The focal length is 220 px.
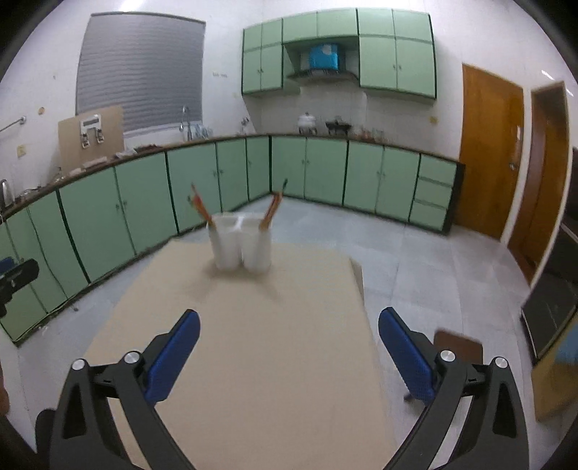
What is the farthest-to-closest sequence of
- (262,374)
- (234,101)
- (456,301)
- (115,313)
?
(234,101) > (456,301) > (115,313) > (262,374)

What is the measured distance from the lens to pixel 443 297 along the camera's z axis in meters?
1.134

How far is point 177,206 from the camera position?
1.618 metres

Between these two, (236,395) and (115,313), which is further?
(115,313)

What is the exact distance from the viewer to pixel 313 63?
6.204 ft

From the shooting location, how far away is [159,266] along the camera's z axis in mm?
549

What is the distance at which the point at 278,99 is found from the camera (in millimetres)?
2607

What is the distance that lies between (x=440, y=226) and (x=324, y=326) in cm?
207.3

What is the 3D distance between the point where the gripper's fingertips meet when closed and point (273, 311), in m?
0.319

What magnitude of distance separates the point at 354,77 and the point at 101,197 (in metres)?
2.528

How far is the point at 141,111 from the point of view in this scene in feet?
4.674

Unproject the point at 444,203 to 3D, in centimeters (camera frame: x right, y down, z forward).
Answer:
(150.2, -41.1, 172.6)

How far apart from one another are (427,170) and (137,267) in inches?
101.46

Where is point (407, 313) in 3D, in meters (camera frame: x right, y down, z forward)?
(0.649, 0.369, 1.051)

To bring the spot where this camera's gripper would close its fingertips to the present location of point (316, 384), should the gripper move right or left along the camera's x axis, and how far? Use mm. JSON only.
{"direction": "right", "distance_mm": 43}

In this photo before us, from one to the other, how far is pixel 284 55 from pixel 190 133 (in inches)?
58.06

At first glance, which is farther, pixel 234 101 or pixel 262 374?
pixel 234 101

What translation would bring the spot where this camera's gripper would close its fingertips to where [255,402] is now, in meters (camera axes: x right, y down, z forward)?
(-0.050, 0.193, 0.137)

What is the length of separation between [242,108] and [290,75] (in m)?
0.844

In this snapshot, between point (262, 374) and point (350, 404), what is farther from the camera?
point (262, 374)

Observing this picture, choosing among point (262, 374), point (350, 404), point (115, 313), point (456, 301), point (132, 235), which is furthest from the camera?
point (132, 235)

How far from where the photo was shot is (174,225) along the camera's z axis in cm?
164.6

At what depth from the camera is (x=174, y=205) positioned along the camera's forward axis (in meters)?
1.592

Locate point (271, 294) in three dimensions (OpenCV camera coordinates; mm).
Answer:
(-39, 106, 477)

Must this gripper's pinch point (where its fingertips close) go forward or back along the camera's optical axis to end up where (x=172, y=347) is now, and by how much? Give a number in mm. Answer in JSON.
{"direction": "back", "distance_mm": 47}

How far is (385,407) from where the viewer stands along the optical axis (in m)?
0.249

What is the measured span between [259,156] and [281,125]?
831mm
